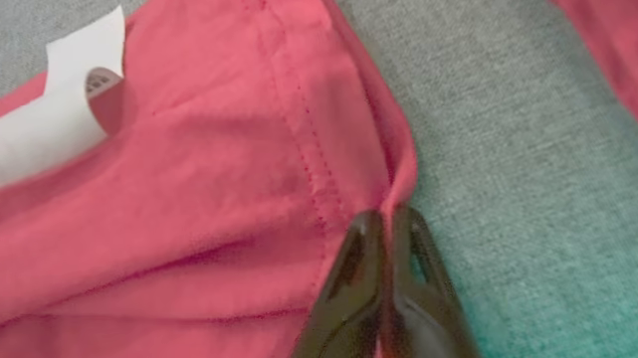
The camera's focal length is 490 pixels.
Find the distance between the spot at column 326, row 239 and the camera.
Answer:
About 0.101 m.
what is distance of the spot at column 104, row 77 to the camera
Answer:
About 0.120 m.
How far off is the spot at column 487, row 82 from whoever took this picture?
Answer:
About 0.104 m.
Find the distance between the spot at column 30, row 50 and the camera.
Answer:
About 0.186 m.
Could you estimate how far the spot at column 572, row 244 is from the camera?
Answer:
About 0.085 m.
What's the distance from my viewpoint to the spot at column 471, row 110?
Answer:
About 0.103 m.
Estimate the distance from the camera to the spot at column 587, row 258.
Answer:
About 0.083 m.
Calculate the distance from the spot at column 30, row 50 to the spot at column 326, row 239.
Answer:
About 0.146 m.
